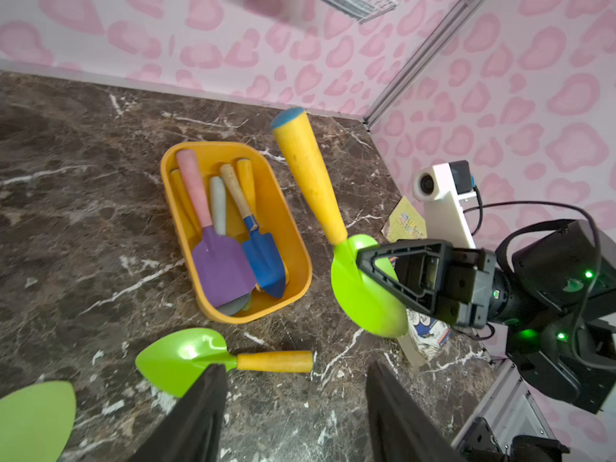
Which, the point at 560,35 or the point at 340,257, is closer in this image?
the point at 340,257

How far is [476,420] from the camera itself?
514 millimetres

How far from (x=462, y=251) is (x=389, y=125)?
2.239 ft

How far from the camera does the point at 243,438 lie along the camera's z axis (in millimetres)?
304

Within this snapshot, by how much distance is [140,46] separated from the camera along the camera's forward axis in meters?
0.398

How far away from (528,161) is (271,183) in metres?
0.579

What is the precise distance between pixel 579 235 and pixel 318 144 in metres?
0.495

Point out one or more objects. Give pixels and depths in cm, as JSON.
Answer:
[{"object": "purple shovel", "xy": [223, 263], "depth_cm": 34.7}, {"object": "storage box", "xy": [297, 256], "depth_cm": 39.4}]

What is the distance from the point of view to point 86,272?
289 mm

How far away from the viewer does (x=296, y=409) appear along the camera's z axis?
0.350 metres

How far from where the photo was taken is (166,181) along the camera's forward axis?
0.315 metres

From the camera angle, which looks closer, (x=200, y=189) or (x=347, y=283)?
(x=347, y=283)

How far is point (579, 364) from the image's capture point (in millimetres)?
242

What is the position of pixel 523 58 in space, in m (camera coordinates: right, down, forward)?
(0.455, -0.343, 0.569)

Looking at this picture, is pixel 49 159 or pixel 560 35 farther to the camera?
pixel 560 35

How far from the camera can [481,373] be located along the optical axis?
1.940ft

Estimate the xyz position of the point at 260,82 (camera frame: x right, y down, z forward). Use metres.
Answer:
(-0.106, -0.301, 0.557)

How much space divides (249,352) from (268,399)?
0.060 meters
